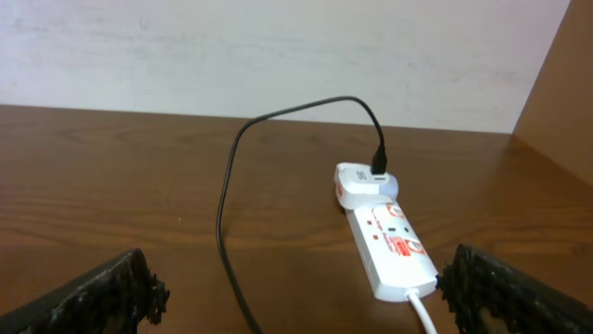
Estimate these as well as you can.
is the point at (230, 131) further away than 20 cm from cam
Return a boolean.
true
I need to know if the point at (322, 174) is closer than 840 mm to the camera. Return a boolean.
true
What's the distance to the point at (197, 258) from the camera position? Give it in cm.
The depth is 30.1 cm.
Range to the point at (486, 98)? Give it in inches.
Somewhere near 24.8 in.
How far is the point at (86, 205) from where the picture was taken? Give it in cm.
About 35.5 cm.
